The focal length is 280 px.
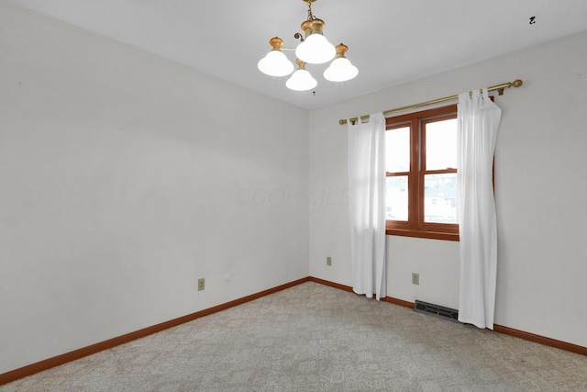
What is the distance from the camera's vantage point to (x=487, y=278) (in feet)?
8.52

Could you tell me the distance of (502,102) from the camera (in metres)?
2.59

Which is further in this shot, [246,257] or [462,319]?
[246,257]

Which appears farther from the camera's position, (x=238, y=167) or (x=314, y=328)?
(x=238, y=167)

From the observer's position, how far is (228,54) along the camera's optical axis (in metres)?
2.59

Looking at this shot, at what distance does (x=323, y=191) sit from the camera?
4031mm

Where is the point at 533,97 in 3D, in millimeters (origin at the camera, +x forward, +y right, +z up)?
(2438, 2112, 864)

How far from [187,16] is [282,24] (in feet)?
2.31

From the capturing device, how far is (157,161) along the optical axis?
8.64 feet

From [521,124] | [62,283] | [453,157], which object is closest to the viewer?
[62,283]

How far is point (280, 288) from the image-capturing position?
3768 millimetres

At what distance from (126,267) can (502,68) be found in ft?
12.7

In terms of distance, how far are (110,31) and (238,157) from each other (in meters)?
1.60

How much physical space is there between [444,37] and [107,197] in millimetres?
3121

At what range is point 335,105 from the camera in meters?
3.91

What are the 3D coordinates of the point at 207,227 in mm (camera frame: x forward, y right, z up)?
(3008, -932, -339)

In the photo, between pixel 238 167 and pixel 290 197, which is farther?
pixel 290 197

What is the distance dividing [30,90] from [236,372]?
2.52 meters

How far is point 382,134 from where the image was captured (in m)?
3.34

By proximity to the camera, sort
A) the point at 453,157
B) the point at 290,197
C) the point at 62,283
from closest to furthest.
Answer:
the point at 62,283, the point at 453,157, the point at 290,197

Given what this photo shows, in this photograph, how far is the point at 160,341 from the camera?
2.44 m

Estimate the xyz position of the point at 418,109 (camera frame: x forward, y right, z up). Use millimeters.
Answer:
(3158, 1429, 984)

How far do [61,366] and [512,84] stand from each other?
14.3 ft
